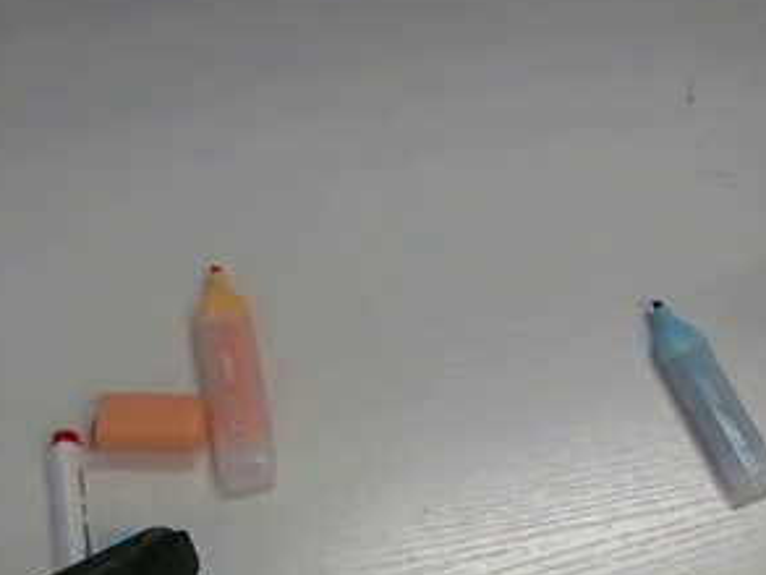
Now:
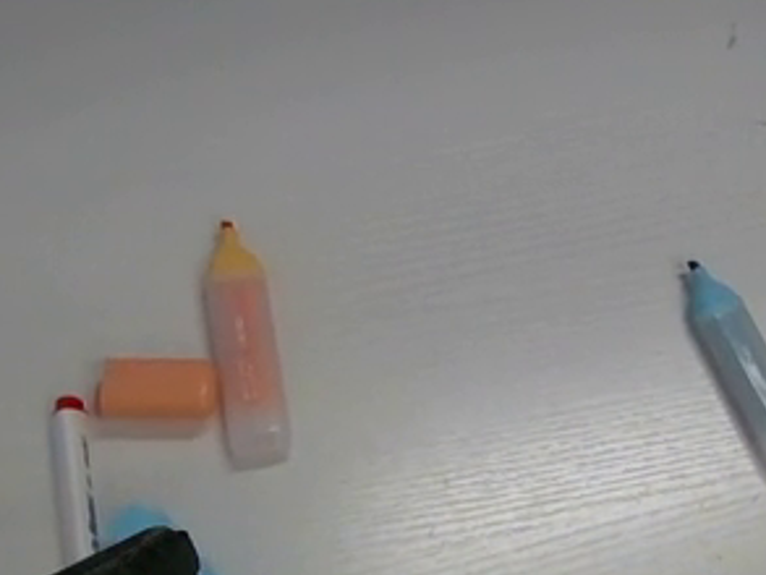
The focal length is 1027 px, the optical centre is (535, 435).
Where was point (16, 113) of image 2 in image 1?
[16, 167]
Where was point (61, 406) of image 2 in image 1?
[57, 439]
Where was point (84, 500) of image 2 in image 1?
[80, 527]
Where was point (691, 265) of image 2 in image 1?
[655, 304]
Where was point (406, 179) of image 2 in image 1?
[385, 226]
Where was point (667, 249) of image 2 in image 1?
[633, 290]
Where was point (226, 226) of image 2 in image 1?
[214, 270]
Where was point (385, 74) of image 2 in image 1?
[365, 130]
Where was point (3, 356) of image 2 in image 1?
[3, 393]
